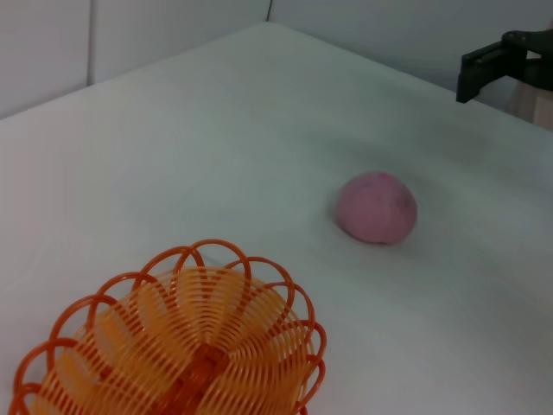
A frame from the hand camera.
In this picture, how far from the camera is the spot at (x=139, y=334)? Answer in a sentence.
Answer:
The spot at (x=139, y=334) sits about 284 millimetres away.
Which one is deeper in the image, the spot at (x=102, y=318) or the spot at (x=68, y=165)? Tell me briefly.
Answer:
Probably the spot at (x=68, y=165).
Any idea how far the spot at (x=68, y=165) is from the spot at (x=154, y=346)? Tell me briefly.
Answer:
About 188 millimetres.
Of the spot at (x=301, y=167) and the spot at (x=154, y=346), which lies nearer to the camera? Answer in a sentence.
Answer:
The spot at (x=154, y=346) sits closer.
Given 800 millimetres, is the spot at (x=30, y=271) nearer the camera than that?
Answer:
yes
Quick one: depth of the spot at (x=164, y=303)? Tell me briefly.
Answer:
Approximately 296 millimetres.
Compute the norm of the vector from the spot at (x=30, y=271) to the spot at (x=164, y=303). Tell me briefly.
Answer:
91 millimetres
